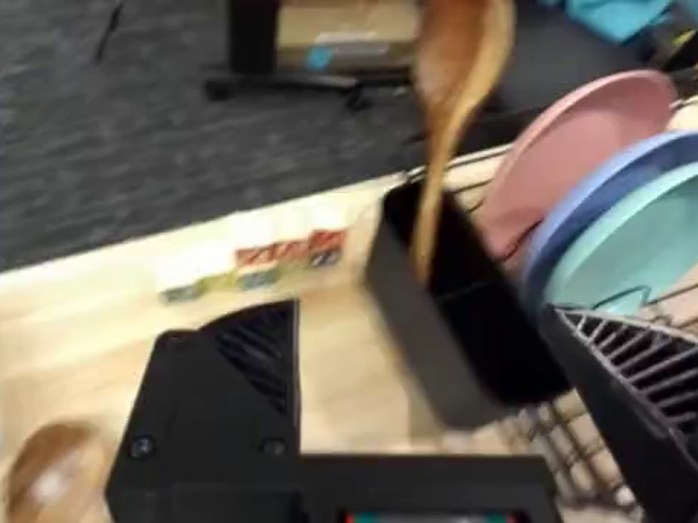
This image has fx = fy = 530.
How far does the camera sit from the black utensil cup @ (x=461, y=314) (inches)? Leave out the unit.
15.3
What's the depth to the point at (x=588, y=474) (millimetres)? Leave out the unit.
406
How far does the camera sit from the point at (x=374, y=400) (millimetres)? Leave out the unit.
406
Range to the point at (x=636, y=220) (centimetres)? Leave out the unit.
41.1
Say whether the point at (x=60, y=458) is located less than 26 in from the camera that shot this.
Yes
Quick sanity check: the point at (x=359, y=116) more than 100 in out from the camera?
No
